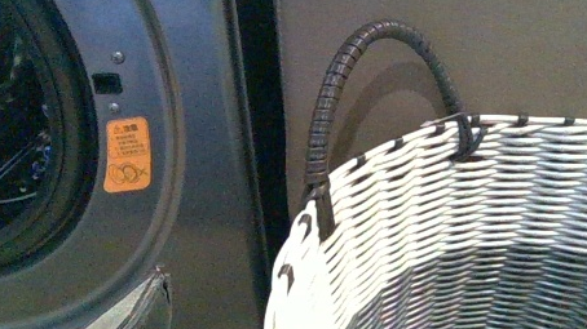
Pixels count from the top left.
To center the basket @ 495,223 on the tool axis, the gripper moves 12.6 cm right and 17.6 cm down.
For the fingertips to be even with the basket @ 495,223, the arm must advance 25.5 cm.
